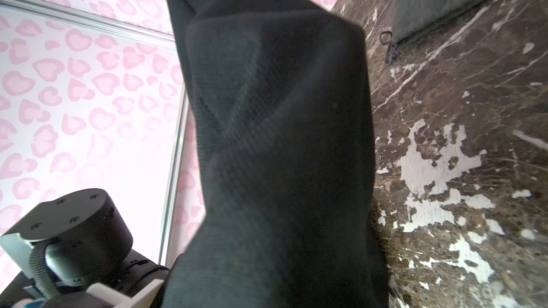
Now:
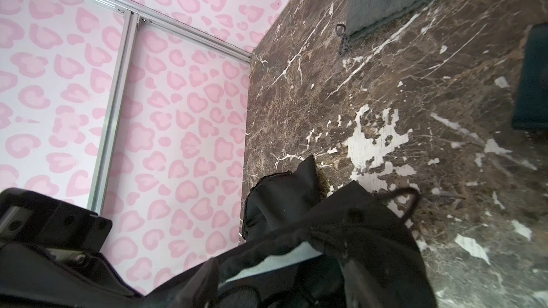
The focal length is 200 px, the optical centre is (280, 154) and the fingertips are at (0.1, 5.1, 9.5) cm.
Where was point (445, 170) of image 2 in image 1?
[541, 207]
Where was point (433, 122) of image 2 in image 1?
[518, 142]
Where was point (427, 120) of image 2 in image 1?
[508, 140]
